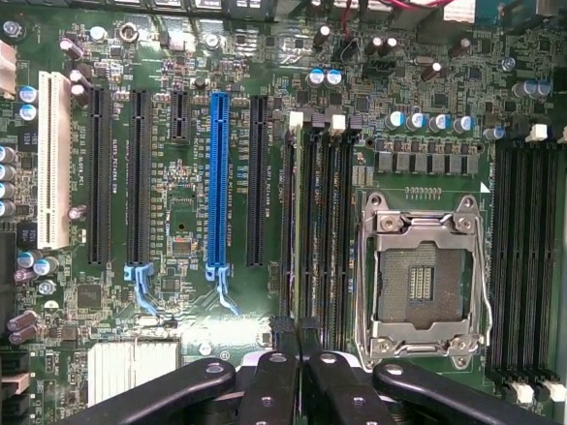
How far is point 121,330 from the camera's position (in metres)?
0.203

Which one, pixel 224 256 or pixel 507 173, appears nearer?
pixel 224 256

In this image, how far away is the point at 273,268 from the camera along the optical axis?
0.696 ft

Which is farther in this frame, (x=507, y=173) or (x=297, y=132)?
(x=507, y=173)

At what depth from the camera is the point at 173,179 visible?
204 mm

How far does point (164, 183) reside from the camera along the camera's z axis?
20.3 centimetres

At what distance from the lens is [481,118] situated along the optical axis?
0.224 metres

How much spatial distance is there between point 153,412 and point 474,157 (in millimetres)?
207

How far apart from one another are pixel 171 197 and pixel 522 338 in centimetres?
22.2

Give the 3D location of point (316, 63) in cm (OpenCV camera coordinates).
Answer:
(1.8, -8.3, 21.1)

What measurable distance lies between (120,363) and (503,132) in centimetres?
24.6

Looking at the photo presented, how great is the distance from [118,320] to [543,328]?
247mm

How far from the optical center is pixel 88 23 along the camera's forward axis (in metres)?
0.195

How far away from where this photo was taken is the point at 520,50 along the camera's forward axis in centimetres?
22.6

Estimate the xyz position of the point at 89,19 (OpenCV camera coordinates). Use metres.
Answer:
(-0.101, -0.101, 0.195)

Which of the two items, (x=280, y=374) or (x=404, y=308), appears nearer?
(x=280, y=374)

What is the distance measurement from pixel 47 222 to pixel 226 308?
0.329ft

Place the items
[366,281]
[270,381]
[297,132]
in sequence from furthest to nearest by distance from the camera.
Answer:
[366,281] > [297,132] > [270,381]

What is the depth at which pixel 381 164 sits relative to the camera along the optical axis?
0.214 meters

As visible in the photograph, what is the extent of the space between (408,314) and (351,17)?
0.553 ft

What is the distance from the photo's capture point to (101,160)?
196 mm

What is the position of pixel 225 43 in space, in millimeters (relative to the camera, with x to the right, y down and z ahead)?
(-31, -92, 204)

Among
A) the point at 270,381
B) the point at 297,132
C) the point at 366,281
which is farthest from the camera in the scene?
the point at 366,281
